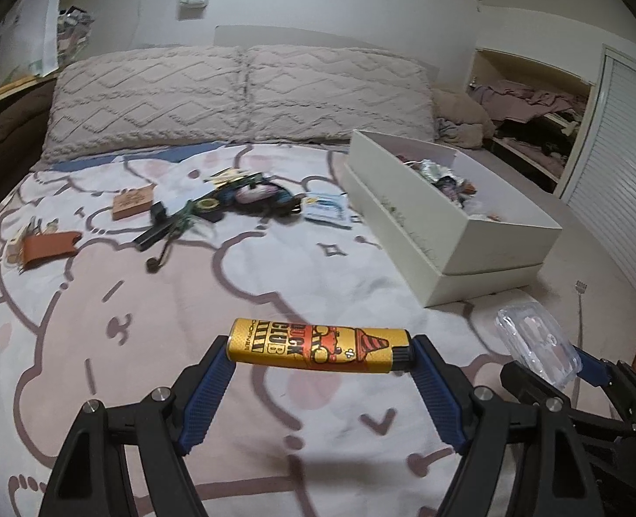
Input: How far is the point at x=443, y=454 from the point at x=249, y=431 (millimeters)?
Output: approximately 148mm
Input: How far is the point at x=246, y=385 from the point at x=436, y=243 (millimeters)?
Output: approximately 227mm
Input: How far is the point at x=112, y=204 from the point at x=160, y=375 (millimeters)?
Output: approximately 343mm
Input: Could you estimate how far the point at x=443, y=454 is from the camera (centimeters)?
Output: approximately 14.9cm
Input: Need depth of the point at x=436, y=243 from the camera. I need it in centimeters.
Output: approximately 26.5cm
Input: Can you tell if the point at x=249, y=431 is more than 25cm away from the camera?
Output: no
